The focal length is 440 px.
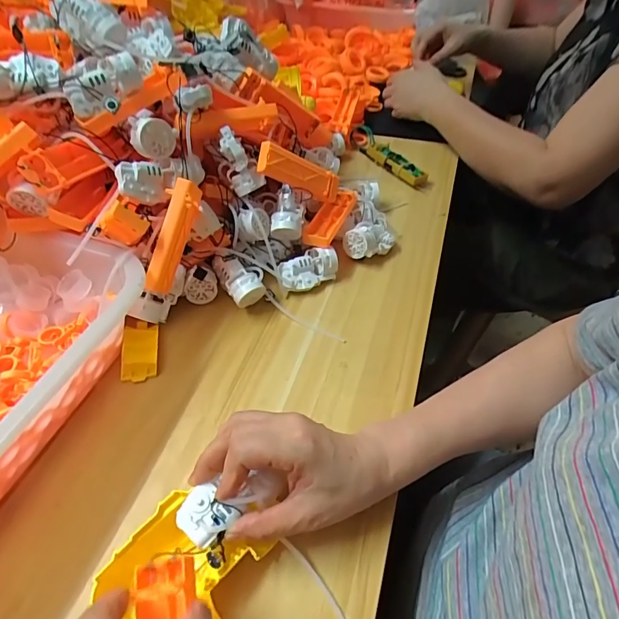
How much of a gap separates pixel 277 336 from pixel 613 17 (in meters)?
0.662

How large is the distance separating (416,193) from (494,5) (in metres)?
0.808

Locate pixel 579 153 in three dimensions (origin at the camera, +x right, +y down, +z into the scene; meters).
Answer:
(0.356, -0.206, 0.574)

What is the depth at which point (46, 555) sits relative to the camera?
0.314 metres

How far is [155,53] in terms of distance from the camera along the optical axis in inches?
17.56

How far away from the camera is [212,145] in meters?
0.470

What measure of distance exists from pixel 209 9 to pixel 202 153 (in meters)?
0.812

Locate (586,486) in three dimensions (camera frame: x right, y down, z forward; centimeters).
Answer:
(13.6, 8.7, 21.3)

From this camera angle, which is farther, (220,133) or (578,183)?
(578,183)

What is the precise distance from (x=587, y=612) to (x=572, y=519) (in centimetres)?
3.8

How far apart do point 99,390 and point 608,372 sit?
399mm

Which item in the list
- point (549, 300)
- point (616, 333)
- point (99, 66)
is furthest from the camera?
point (549, 300)

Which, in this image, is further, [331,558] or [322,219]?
[322,219]

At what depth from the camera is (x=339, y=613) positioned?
292mm

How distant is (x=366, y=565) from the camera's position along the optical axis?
1.012 ft

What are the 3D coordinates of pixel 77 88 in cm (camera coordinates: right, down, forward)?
(-20.9, -19.9, 39.2)

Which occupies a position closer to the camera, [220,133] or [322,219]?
[220,133]

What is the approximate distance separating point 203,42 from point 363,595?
0.544m

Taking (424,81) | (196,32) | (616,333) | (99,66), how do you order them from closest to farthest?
1. (616,333)
2. (99,66)
3. (196,32)
4. (424,81)

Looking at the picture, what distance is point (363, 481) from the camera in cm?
29.9

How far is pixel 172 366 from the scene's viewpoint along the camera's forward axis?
426mm

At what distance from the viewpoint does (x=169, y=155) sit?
1.382 ft

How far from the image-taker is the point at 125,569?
0.280 metres
